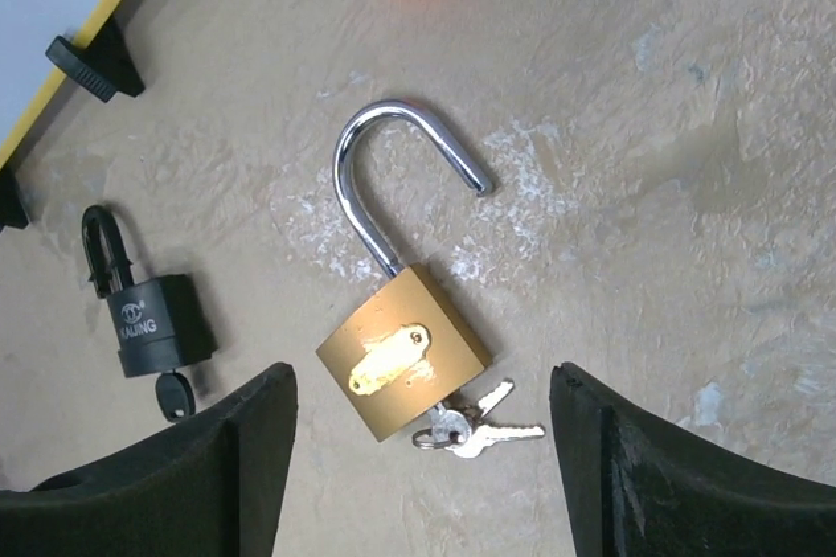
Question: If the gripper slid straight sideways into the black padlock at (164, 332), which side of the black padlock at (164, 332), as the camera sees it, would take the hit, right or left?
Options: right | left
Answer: right

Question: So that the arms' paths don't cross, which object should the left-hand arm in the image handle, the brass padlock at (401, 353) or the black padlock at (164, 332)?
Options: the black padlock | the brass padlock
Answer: the black padlock

